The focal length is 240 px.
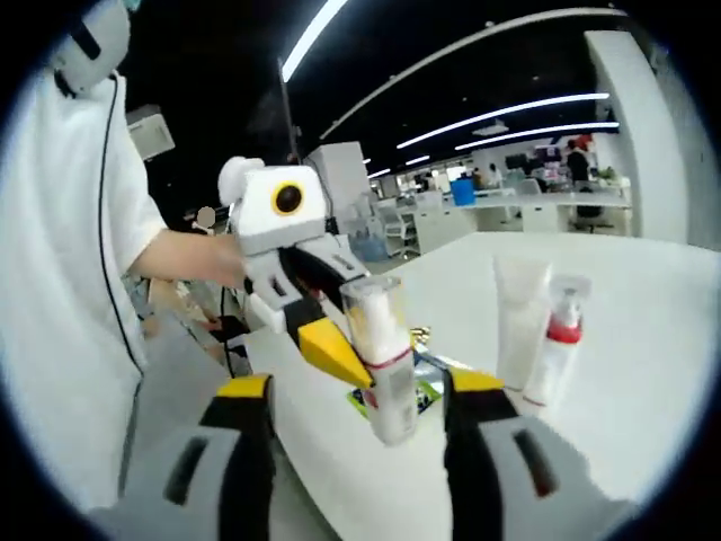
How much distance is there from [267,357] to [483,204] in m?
2.74

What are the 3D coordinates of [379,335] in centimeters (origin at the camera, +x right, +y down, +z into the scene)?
(1.0, 3.2, 11.2)

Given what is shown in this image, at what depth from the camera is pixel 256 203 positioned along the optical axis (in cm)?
15.8

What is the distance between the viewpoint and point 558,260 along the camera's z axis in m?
0.53

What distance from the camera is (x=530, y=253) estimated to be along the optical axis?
0.65 metres

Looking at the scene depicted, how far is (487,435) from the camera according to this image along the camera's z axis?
5.3 centimetres

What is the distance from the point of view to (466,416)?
68 millimetres

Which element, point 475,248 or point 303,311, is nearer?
point 303,311

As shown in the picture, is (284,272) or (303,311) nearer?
(303,311)

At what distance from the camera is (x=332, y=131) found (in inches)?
168.40

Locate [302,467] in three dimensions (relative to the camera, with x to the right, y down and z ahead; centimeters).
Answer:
(-6.7, 23.8, 20.3)

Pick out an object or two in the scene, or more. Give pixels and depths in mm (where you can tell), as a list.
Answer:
- colourful flat packet (426, 384): 299 mm
- white tube (521, 316): 184 mm
- white shirt (68, 248)
- red-collared spray bottle (558, 337)

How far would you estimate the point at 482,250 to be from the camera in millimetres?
829

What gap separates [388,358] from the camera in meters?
0.12

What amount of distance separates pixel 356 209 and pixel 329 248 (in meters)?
4.42

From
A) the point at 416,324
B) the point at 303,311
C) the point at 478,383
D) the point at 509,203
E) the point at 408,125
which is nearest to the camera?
the point at 478,383

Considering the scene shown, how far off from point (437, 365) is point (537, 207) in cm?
223.3

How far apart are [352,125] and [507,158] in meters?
3.36
